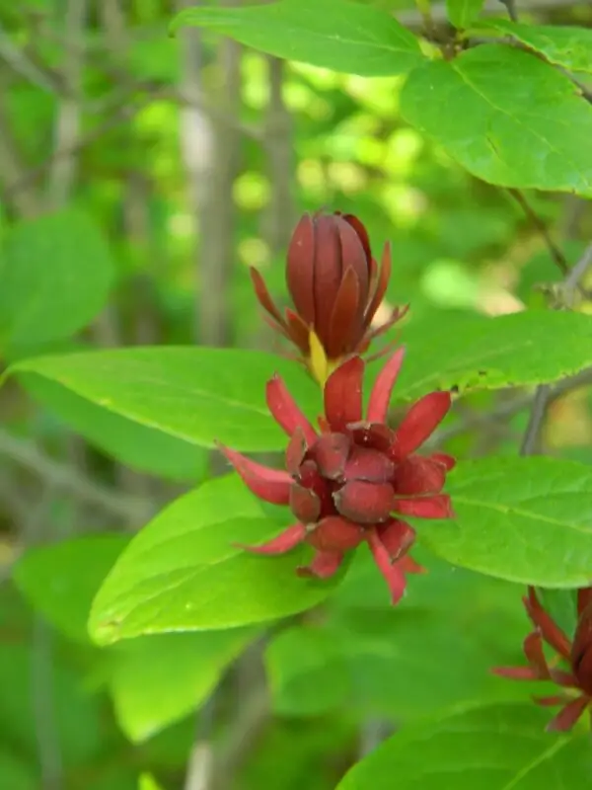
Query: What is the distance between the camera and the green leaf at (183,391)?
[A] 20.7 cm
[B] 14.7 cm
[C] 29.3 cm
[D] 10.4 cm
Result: C
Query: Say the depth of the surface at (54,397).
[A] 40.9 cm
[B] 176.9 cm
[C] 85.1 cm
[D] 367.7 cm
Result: A
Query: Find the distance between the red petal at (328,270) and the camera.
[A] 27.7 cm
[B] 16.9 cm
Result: A
